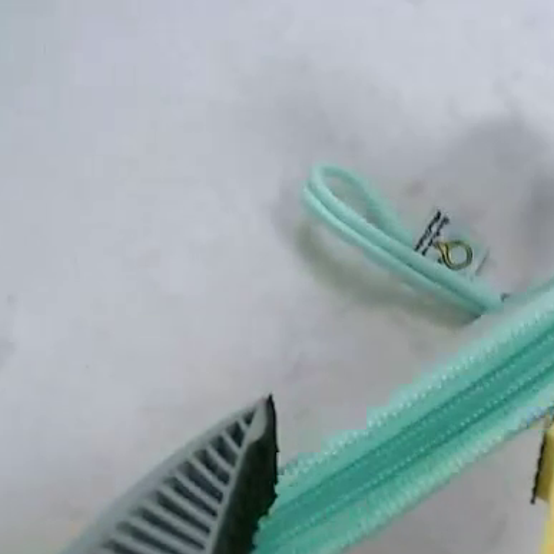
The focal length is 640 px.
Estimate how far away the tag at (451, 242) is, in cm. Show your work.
Physical size ≈ 2.9 cm
Endpoints: (423, 228), (485, 259)
Apparent size = √((485 − 423)² + (259 − 228)²) = 69 px
Depth = focal length × physical size / apparent size = 640 × 2.9 / 69 = 26.9 cm
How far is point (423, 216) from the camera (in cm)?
27.8
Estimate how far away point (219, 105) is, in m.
0.298
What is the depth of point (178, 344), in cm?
26.7
